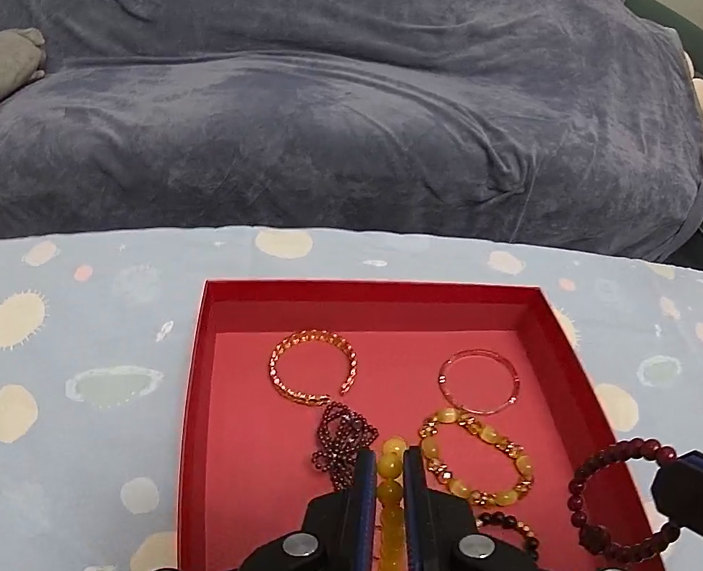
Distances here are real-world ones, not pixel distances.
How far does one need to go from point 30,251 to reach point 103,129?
0.45 m

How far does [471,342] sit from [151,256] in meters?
0.28

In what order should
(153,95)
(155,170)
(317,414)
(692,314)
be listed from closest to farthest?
(317,414) < (692,314) < (155,170) < (153,95)

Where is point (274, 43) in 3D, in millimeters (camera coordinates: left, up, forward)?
(199, 606, 980)

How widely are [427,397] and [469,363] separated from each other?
47 millimetres

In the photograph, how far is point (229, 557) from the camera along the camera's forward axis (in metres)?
0.19

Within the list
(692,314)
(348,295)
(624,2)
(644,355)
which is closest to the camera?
(348,295)

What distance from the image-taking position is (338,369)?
29.5 centimetres

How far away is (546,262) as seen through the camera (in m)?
0.43

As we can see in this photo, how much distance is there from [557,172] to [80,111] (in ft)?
3.18

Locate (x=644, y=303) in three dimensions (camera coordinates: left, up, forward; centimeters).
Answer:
(-31.2, -1.0, 40.4)

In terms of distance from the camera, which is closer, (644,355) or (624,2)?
(644,355)

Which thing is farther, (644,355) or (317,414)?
(644,355)

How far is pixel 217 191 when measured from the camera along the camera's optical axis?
763mm

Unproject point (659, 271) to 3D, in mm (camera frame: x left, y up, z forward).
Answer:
(-381, 30, 460)

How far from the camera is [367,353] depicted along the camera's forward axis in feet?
1.01

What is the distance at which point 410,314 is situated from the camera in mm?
316

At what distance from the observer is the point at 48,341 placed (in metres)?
0.28

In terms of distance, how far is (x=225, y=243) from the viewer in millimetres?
383

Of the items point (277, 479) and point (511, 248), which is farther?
point (511, 248)

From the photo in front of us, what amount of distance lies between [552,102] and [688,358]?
2.739 feet

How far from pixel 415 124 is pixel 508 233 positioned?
1.008 ft

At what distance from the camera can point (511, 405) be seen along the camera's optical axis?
28.8cm
